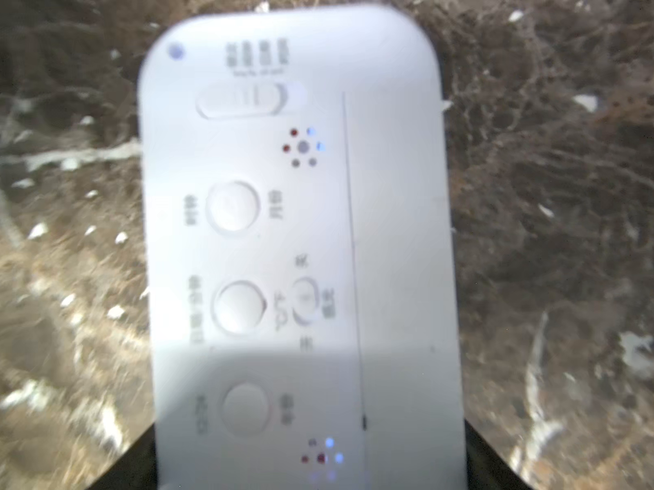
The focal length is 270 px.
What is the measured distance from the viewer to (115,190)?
0.406 ft

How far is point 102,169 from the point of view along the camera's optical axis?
124 mm

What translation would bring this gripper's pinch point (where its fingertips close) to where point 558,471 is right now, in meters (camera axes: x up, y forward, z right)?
(-0.034, 0.023, 0.100)

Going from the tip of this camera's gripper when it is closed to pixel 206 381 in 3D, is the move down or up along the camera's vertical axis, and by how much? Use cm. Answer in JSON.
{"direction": "up", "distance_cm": 2.2}

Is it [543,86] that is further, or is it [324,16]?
[543,86]

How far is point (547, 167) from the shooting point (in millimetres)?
115

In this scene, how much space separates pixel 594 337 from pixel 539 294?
26 mm

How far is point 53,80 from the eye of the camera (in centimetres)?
12.4

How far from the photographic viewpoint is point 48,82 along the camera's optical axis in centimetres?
12.4

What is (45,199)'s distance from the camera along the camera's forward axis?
0.412ft

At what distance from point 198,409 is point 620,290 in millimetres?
155

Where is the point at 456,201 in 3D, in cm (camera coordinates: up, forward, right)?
(1.6, 11.7, 5.2)

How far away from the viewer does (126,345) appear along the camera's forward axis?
0.411ft

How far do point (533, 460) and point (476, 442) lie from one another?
68 millimetres

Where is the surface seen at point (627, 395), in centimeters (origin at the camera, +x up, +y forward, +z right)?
(-5.6, 11.5, 11.8)

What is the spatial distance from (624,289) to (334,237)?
0.12m

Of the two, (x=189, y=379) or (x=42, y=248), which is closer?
(x=189, y=379)

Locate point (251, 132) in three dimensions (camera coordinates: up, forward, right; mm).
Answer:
(26, 68, -19)

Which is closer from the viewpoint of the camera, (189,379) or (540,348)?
(189,379)

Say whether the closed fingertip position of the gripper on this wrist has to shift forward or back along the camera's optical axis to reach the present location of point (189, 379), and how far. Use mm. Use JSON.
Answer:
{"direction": "back", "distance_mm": 30}

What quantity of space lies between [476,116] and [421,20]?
42 millimetres

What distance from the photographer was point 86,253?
12.5cm

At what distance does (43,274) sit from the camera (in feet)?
0.41

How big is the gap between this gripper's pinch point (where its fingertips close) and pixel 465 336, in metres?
0.07

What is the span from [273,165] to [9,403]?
0.622 ft
